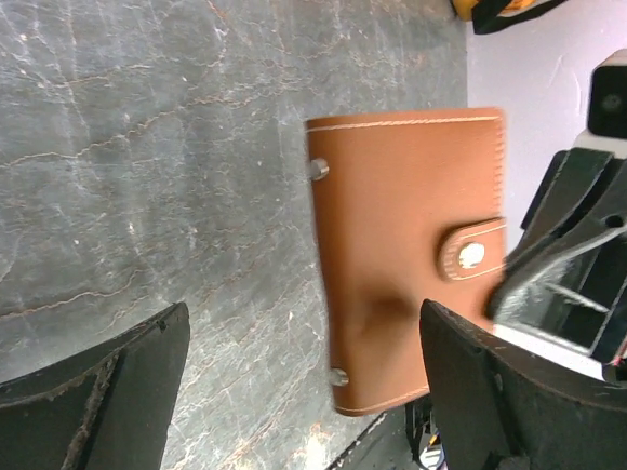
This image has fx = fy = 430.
Input: How far must I push the gripper forward so the fingertips line up with the card holder at pixel (407, 184)? Don't use digits.
Output: One inch.
Input: From the wrist camera, does the card holder at pixel (407, 184) show up left or right of the gripper?
Output: Right.
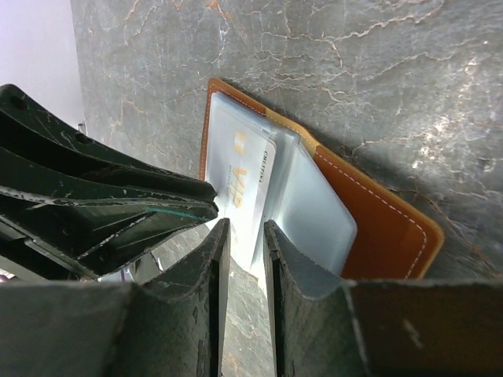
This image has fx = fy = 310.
Input: From the wrist camera, does the leather cover at pixel (398, 241) show up left or right of the gripper?
Output: Right.
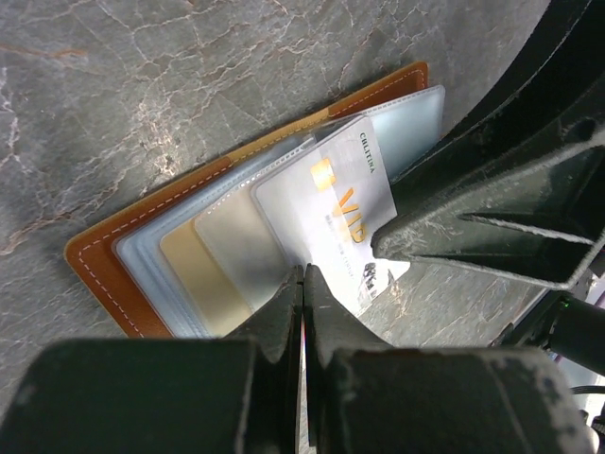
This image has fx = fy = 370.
Input: From the wrist camera, does the brown card holder at pixel (91, 257) show up left or right of the gripper?
Output: Left.
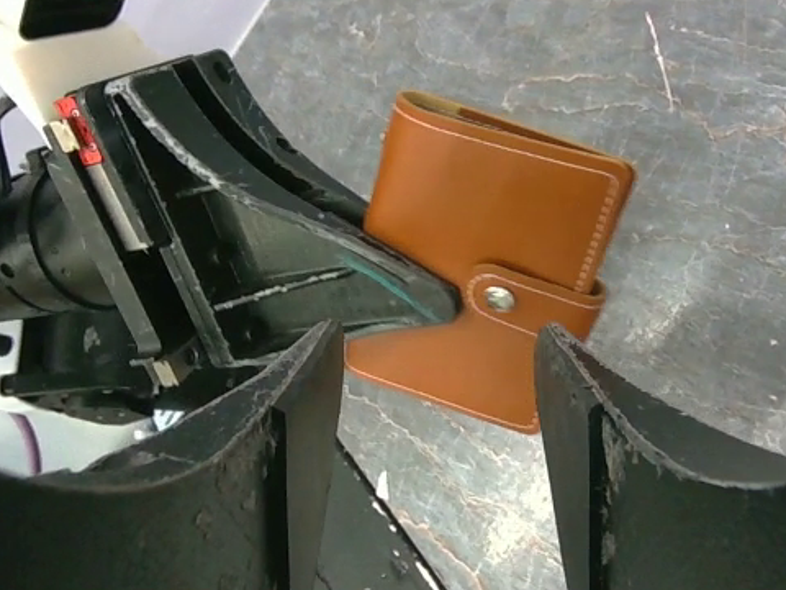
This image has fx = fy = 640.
Input: From the wrist camera, does the brown card holder at pixel (505, 207) show up left or right of the gripper?
Output: Right.
